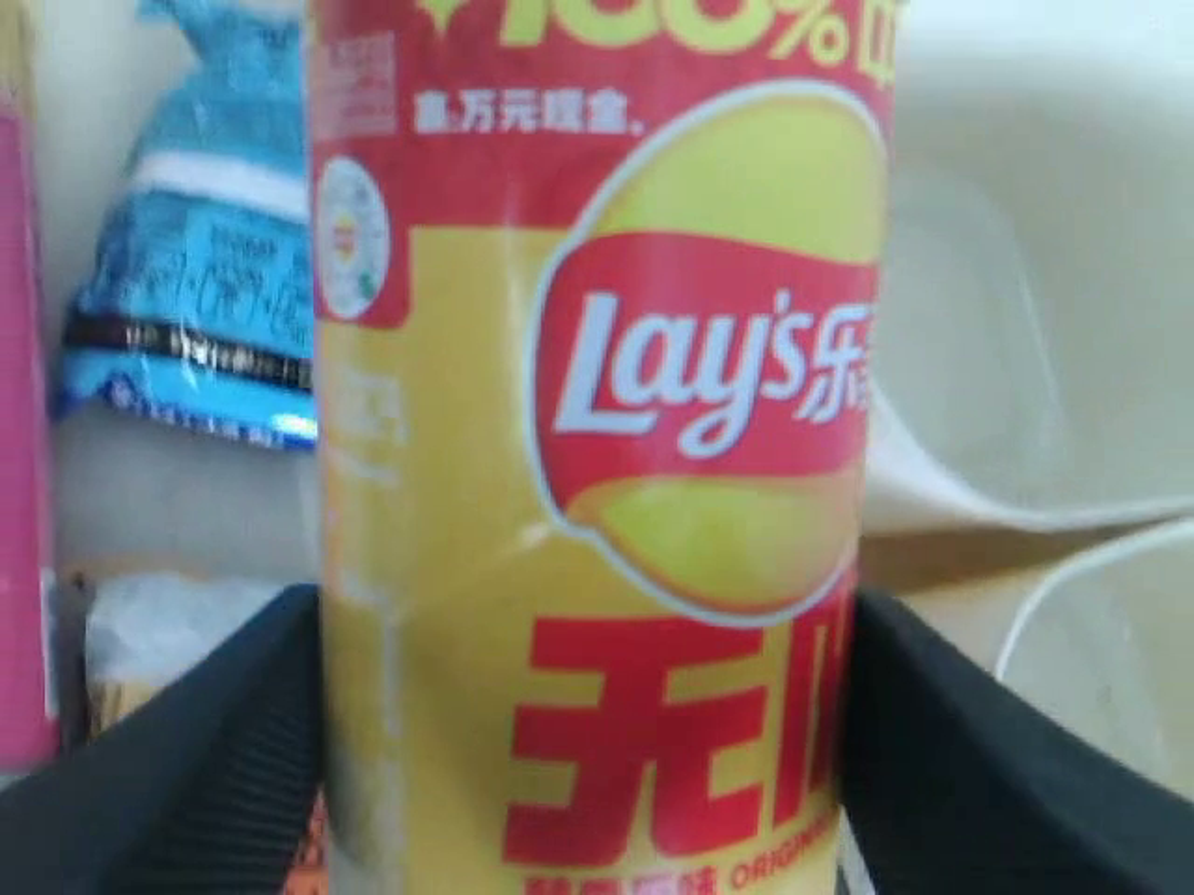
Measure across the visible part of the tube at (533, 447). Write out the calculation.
Physical size ≈ 5.4 cm
Endpoints: (321, 447), (864, 447)
Size in pixels = 864 − 321 = 543 px
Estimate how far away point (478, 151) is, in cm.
7.4
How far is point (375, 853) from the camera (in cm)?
6.3
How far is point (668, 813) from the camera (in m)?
0.069
